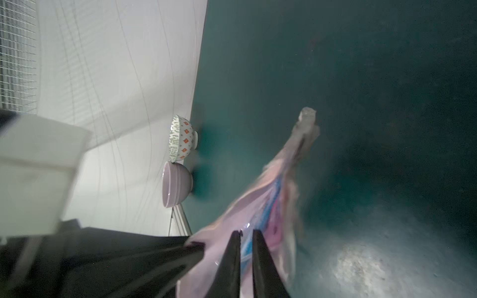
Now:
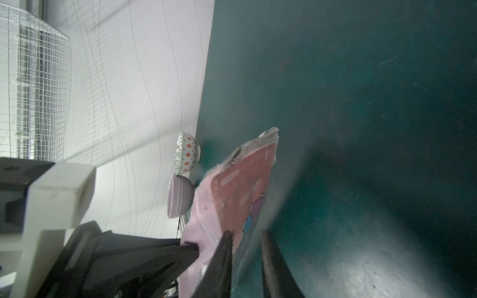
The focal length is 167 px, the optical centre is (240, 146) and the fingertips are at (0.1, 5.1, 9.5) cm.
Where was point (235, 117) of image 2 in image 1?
[244, 100]
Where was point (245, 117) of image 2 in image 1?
[258, 100]
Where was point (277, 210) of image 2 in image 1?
[308, 202]
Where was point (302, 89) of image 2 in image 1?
[338, 69]
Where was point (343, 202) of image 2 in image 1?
[395, 190]
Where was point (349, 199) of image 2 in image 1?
[403, 187]
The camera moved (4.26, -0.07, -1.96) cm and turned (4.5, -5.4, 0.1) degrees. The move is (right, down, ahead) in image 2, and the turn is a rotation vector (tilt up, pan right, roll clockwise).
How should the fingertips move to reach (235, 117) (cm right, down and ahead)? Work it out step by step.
Match in image 1: (244, 100)
Lens distortion: small
Corrected for the turn = (244, 100) rotated by (-4.5, 5.4, -0.1) degrees = (260, 114)
Parallax in x = 260 - 235 = 25 px
Pixels from centre = 260 - 240 = 20 px
Depth = (focal length · move right - pixels from centre · move ahead) / parallax = (167 · 4.26 - 20 · (-1.96)) / 25 = (711.42 - (-39.2)) / 25 = 750.62 / 25 = 30.0 cm
Right of the camera ≈ -1.0 cm
Down from the camera ≈ -4.9 cm
Offset = (right, down, depth) - fingertips = (-1.0, -4.9, 30.0) - (0.1, 5.1, 9.5) = (-1.1, -10.0, 20.5) cm
Is that point where the fingertips would close? no
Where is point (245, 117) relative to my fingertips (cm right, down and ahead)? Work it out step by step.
Match in image 1: (258, 100)
Lens distortion: small
Corrected for the turn = (258, 100) rotated by (-4.5, 5.4, -0.1) degrees = (274, 113)
Parallax in x = 274 - 245 = 29 px
Pixels from centre = 274 - 240 = 34 px
Depth = (focal length · move right - pixels from centre · move ahead) / parallax = (167 · 4.26 - 34 · (-1.96)) / 29 = (711.42 - (-66.64)) / 29 = 778.06 / 29 = 26.8 cm
Right of the camera ≈ 0.7 cm
Down from the camera ≈ -4.4 cm
Offset = (right, down, depth) - fingertips = (0.7, -4.4, 26.8) - (0.1, 5.1, 9.5) = (0.6, -9.5, 17.3) cm
Is that point where the fingertips would close? no
